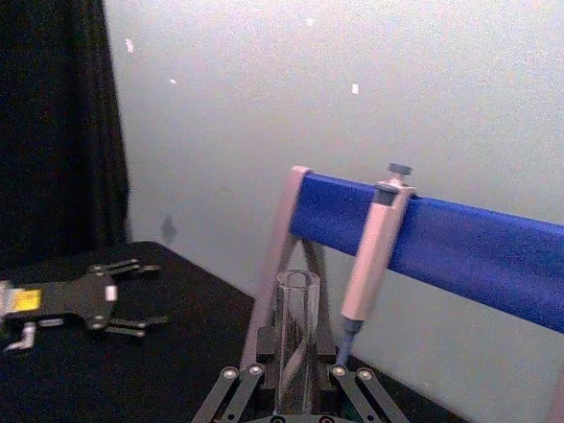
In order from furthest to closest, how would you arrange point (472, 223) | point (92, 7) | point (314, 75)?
point (92, 7), point (314, 75), point (472, 223)

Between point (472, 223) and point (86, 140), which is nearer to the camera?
point (472, 223)

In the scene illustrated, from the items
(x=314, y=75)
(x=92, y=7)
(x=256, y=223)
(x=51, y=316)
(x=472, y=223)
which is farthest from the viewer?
(x=92, y=7)

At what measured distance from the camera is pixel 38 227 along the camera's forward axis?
2.949 ft

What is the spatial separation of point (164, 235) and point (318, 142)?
523mm

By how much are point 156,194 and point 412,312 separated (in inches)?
25.44

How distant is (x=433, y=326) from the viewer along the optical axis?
0.447m

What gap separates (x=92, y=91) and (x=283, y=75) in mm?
584

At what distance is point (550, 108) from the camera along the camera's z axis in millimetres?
334

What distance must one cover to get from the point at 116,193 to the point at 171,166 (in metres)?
0.258

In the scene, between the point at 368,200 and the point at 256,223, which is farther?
the point at 256,223

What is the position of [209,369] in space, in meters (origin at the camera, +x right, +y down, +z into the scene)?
(-0.095, 0.208, 0.488)

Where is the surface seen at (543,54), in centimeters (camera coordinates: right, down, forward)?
(22.7, -13.7, 33.1)

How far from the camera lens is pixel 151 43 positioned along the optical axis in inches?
30.97

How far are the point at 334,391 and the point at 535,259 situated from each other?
20.1 centimetres

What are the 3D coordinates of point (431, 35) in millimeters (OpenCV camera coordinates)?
(154, -182, 394)

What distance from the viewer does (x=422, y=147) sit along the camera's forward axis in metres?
0.420

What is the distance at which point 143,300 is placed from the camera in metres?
0.654

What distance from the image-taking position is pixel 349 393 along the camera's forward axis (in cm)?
12.4

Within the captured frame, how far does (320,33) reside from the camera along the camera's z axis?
489 millimetres

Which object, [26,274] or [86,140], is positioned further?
[86,140]

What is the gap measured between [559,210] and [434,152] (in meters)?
0.127

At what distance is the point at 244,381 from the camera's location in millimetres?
128
